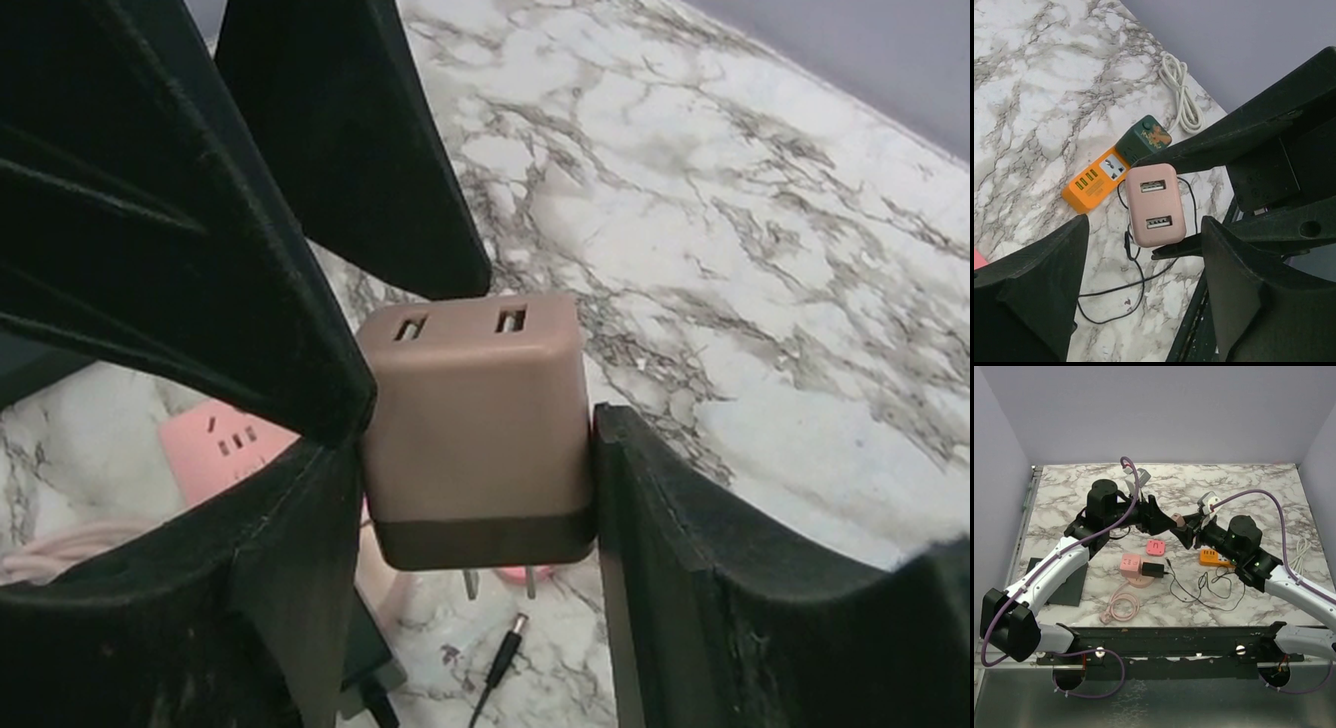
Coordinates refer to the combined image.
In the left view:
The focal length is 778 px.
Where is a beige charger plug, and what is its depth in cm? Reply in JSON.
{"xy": [475, 398], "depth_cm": 12.6}
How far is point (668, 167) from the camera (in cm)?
56.9
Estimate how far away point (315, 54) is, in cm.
15.9
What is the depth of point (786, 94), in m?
0.620
